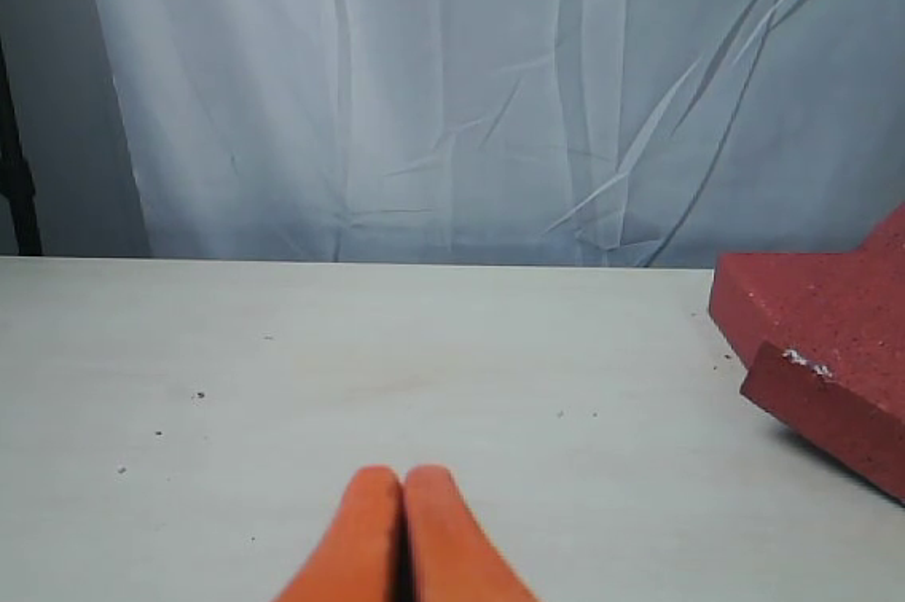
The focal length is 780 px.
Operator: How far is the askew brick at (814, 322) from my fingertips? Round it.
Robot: Close to 45 cm.
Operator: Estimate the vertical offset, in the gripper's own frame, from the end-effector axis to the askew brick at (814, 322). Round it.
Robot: Shift 10 cm down.
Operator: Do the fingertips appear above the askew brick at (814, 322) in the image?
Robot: No.
